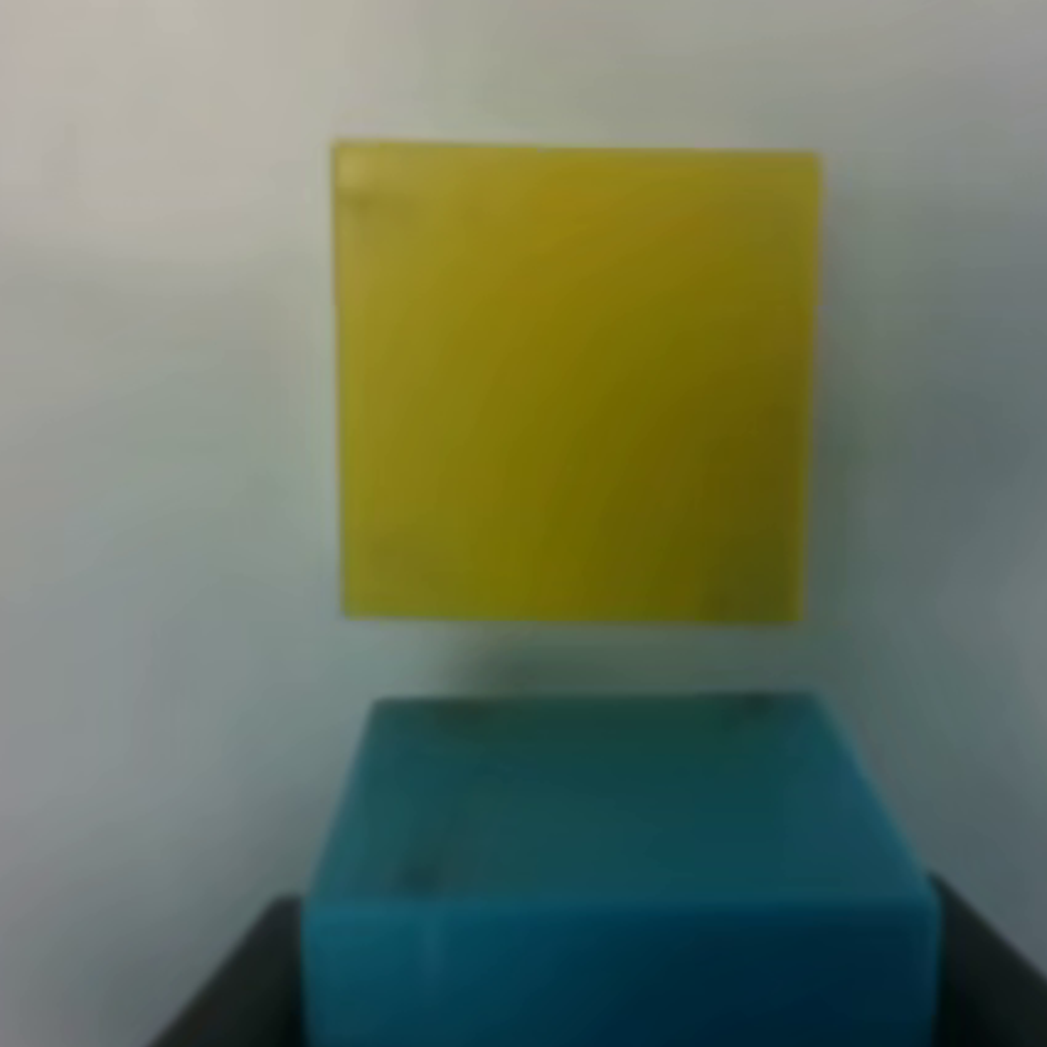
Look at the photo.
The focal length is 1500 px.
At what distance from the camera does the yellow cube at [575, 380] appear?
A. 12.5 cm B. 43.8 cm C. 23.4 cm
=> A.
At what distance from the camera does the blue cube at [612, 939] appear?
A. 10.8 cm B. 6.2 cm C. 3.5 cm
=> A.
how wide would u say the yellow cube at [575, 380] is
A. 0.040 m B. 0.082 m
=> A.
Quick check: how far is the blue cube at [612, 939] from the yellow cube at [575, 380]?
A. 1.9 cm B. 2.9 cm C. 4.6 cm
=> C.
